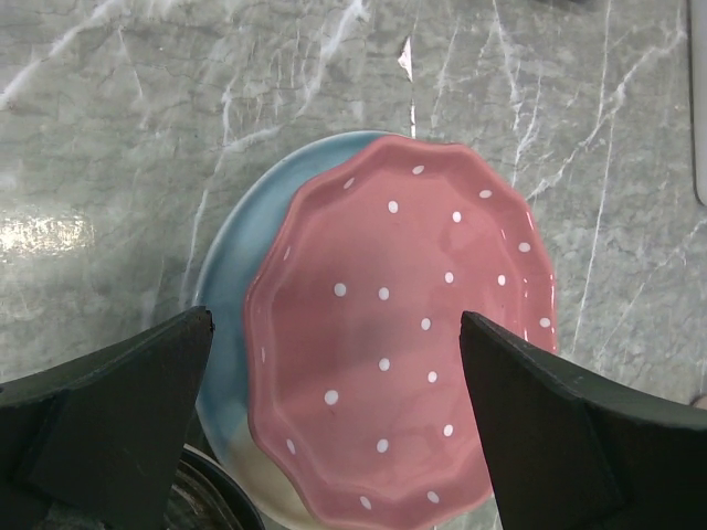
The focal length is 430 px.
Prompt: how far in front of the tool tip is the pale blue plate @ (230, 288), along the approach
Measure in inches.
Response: Roughly 1.4 in ahead of the tips.

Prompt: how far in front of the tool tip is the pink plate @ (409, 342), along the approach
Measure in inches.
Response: Roughly 1.3 in ahead of the tips.

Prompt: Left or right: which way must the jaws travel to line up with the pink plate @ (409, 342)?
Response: Right, judging by the image.

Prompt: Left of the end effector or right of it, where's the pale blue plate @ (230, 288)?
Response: Hmm, left.

